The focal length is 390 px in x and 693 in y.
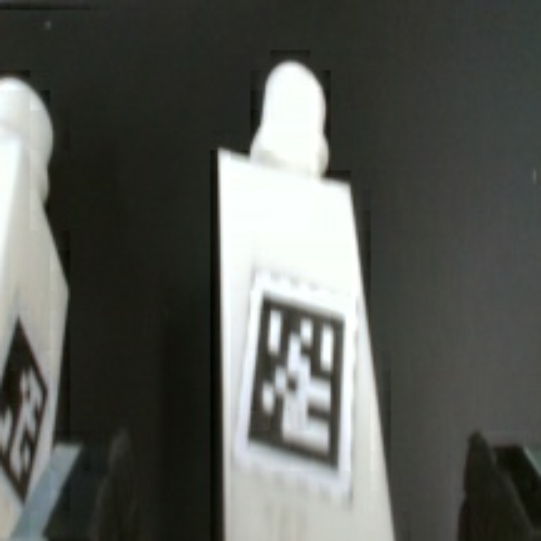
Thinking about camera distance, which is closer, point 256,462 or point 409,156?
point 256,462

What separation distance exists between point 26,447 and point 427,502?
0.112 meters

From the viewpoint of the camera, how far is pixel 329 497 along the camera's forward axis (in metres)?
0.083

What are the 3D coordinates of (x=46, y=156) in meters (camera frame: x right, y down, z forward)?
(-0.077, -0.022, 0.137)

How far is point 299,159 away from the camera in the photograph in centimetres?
11.2

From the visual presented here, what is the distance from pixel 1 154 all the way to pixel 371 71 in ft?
0.418

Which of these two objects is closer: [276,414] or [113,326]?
[276,414]

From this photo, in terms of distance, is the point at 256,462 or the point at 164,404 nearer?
the point at 256,462

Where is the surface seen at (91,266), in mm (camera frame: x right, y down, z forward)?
(-61, -1, 136)

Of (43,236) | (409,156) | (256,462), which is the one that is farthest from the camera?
(409,156)

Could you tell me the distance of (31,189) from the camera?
0.112 meters

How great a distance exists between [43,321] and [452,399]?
0.409 feet

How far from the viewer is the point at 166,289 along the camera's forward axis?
0.134m

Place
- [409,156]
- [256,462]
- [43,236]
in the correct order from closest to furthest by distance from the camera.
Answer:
[256,462], [43,236], [409,156]

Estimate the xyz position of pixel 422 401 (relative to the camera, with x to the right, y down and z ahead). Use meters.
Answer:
(0.048, 0.023, 0.124)

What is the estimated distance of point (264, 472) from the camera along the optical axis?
0.084 m

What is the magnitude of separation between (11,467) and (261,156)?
0.258ft

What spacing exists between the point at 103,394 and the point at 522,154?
0.513 ft

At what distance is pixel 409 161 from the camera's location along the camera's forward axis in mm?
148

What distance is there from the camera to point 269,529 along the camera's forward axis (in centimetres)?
8.1

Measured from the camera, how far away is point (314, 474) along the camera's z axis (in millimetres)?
84

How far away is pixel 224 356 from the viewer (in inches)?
3.62

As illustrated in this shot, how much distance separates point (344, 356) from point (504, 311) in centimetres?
7.4
